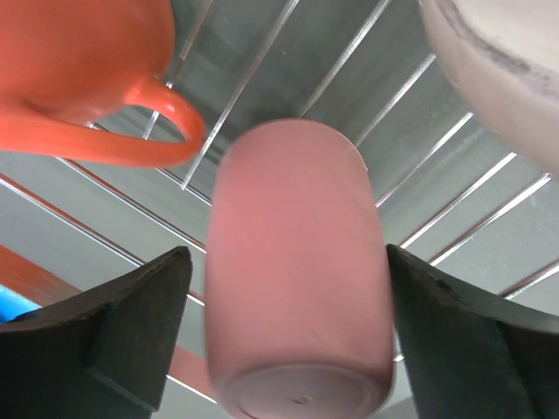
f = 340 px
Could you estimate how far point <49, 352> is from the camera in meters? Use a full sentence.
Answer: From where the picture was taken, point <49, 352> is about 0.063 meters away.
What distance is point <161, 48> from the camera at in meters? Tell me briefly.
Answer: The distance between the lens and point <161, 48> is 0.145 meters.
What distance separates point <362, 395> from the camera in meters? Tell me briefly.
Answer: Point <362, 395> sits 0.102 meters from the camera.
Tell me the distance from the camera to point <185, 160>. Give it in meters. Tell me briefly.
Answer: The scene depth at point <185, 160> is 0.137 meters.
Camera-to-point <443, 240> range in meters? Tell me briefly.
Answer: Measured from the camera, point <443, 240> is 0.211 meters away.
